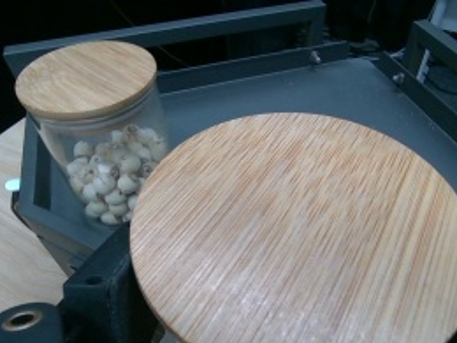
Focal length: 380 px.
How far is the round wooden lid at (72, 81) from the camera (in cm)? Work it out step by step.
Real size ≈ 6.5 cm
Edges: (16, 89), (155, 71)
Size in the image = √((155 − 16)² + (89 − 71)²) = 140 px
Depth = focal length × real size / size in the image = 380 × 6.5 / 140 = 17.6 cm
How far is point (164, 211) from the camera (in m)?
0.062
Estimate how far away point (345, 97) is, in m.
0.327
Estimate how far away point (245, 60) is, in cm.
33.4
